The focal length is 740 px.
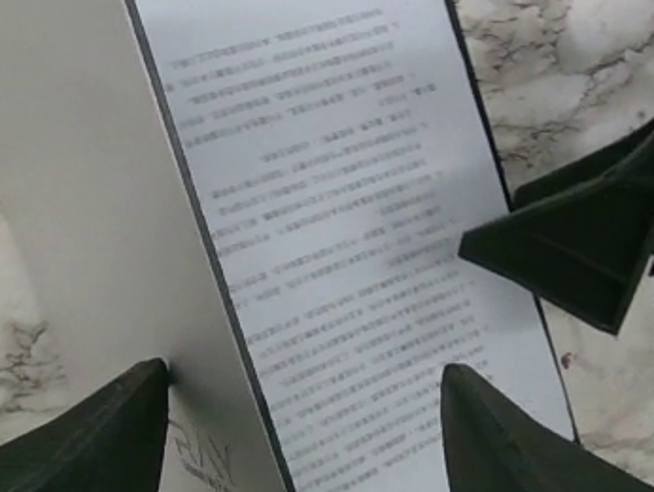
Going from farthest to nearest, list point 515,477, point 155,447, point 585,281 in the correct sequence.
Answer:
point 585,281 → point 155,447 → point 515,477

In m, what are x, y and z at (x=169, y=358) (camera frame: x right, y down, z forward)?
(-0.033, 0.024, 0.155)

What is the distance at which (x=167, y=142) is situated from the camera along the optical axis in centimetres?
11.8

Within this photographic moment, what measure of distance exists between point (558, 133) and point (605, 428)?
17.7cm

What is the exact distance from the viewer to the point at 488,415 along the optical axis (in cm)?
10.9

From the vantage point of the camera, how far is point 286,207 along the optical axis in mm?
368

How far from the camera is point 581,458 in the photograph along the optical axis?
0.092 metres

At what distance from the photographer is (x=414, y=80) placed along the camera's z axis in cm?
39.3

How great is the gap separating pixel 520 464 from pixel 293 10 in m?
0.320

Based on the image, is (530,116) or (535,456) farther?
(530,116)

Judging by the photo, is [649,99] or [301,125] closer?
[301,125]

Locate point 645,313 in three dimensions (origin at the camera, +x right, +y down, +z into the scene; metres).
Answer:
(0.195, 0.041, 0.447)

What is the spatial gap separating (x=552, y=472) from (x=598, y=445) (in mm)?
382

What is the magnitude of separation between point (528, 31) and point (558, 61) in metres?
0.026

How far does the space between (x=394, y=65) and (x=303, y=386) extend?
6.75 inches

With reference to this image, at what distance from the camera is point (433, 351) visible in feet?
1.284

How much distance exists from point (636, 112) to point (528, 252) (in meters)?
0.179

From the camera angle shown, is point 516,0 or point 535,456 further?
point 516,0

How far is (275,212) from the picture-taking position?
0.366 meters

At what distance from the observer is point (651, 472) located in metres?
0.446

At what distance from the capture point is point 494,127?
0.412 metres

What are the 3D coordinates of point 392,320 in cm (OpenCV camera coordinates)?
(3.4, 3.9, 38.3)

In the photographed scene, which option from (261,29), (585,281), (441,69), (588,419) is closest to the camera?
(585,281)
